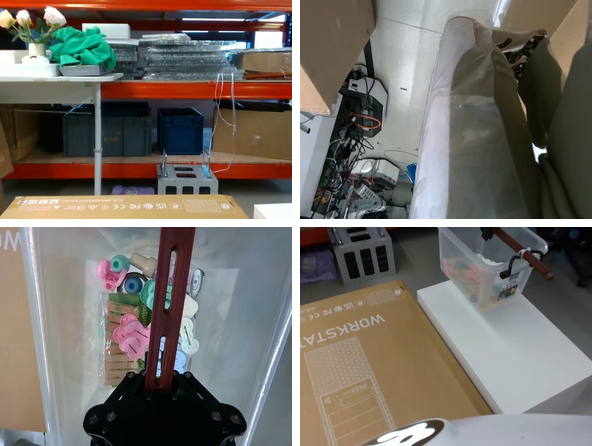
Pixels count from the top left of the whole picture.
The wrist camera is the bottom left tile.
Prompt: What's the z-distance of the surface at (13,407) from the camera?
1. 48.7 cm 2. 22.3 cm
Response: 1. 48.7 cm

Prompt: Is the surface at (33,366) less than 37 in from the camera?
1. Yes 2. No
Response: 1. Yes

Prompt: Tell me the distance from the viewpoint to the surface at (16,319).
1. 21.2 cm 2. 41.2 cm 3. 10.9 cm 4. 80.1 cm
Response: 2. 41.2 cm

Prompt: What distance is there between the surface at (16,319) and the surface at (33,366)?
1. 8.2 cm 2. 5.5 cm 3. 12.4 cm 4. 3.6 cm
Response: 3. 12.4 cm

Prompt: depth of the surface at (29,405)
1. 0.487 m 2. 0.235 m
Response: 1. 0.487 m

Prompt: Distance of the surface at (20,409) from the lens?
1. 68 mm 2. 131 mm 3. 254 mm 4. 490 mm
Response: 4. 490 mm

